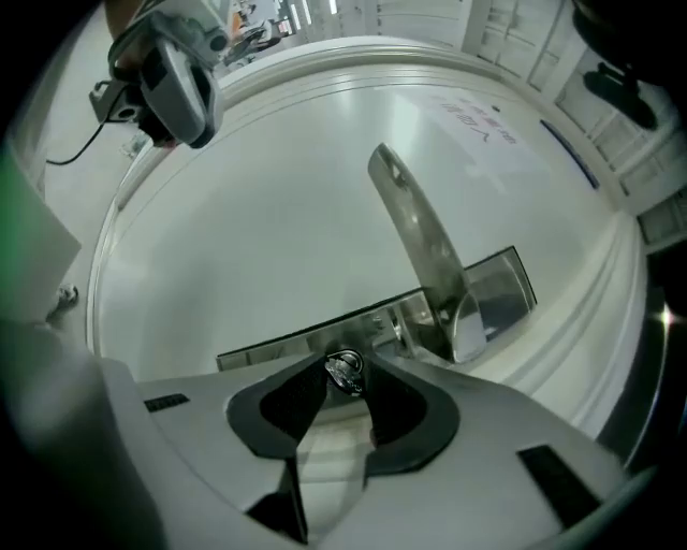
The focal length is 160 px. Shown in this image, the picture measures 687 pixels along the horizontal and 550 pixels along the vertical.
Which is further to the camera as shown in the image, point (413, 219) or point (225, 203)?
point (225, 203)

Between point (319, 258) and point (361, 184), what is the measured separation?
0.095 meters

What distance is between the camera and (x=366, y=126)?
190 millimetres

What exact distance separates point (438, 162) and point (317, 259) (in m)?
0.189

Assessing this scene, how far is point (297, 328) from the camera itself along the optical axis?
13.6 centimetres

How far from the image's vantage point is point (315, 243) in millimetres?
154

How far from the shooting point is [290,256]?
15.4 cm

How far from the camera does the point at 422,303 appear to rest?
0.403 feet

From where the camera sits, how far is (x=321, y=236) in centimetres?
15.5

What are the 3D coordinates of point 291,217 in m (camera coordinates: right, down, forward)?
(-0.057, -0.063, 0.165)

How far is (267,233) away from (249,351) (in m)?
0.122

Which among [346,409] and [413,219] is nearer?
[413,219]

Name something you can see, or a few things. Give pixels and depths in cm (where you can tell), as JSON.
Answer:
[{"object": "lever handle", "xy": [418, 246], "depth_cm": 7.9}, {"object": "small silver key", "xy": [344, 368]}, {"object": "steel lock plate", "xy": [503, 285]}]

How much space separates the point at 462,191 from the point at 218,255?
0.294 m

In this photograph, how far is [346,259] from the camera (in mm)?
147

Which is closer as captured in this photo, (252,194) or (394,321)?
(394,321)

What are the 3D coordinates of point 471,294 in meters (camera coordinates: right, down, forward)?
(0.057, 0.009, 0.062)

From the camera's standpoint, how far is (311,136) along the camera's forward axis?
0.646 ft
